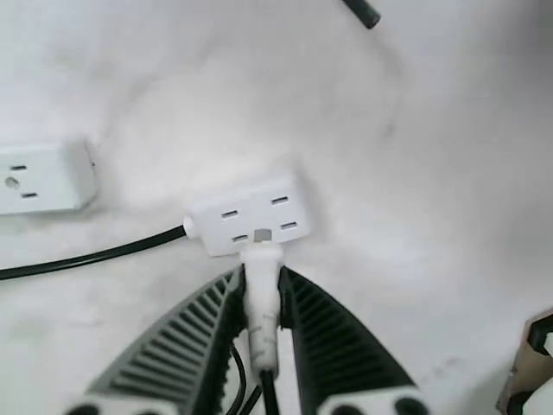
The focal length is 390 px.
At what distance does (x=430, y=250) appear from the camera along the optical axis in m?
0.19

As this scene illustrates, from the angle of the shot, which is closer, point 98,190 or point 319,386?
point 319,386

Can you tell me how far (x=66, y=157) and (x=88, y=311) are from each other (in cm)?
9.4

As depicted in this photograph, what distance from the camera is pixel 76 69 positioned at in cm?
15.0

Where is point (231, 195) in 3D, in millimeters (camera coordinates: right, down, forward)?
(-17, -3, 173)

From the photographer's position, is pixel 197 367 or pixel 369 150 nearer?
pixel 197 367

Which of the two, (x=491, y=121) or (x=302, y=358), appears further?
(x=491, y=121)

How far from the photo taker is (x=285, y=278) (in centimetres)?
12.2

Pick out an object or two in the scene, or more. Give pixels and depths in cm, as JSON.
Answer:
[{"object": "white two-prong plug", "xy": [262, 303], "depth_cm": 11.8}, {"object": "white multi-socket block", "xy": [254, 213], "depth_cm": 17.5}]

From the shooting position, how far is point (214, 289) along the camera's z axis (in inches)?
4.58

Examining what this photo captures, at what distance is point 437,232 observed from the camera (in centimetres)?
18.6

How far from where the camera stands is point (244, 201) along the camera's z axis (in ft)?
0.57

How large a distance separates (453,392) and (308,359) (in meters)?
0.19

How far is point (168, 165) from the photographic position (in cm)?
17.1

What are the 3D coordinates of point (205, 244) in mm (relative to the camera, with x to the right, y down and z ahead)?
(-30, 19, 183)

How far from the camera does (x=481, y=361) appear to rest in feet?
0.72

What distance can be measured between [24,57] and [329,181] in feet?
0.43

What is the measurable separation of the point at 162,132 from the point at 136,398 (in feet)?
0.36
